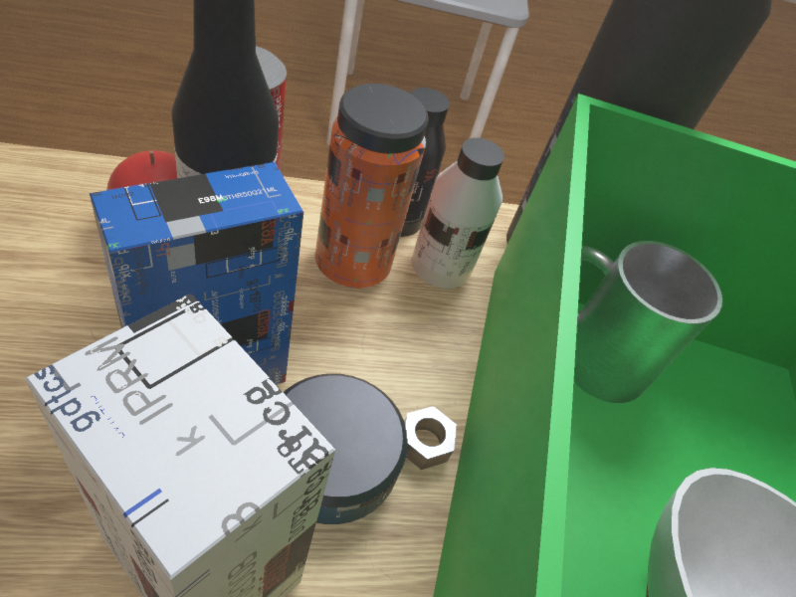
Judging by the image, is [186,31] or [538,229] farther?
[186,31]

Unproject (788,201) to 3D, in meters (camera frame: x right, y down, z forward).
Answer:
(0.252, -0.063, 0.403)

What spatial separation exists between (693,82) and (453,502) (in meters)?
0.294

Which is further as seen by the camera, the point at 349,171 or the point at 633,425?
the point at 633,425

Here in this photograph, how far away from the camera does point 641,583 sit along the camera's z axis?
372 mm

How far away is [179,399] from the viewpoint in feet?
0.708

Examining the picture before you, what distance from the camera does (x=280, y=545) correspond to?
0.249m

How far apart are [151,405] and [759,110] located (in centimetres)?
271.4

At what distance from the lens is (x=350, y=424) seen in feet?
1.200

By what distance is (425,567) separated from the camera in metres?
0.357

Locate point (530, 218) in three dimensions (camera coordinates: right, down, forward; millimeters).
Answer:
(90, -54, 422)

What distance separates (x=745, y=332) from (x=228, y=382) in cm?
43.0

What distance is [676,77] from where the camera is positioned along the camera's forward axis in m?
0.378

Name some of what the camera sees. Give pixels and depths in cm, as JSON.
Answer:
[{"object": "bottle", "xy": [460, 215], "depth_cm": 43.8}, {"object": "box", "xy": [188, 457], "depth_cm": 20.4}]

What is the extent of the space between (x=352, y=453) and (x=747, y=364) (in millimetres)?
345

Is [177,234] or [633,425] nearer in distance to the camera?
[177,234]

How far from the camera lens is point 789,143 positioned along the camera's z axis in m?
2.255

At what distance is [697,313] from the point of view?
421 millimetres
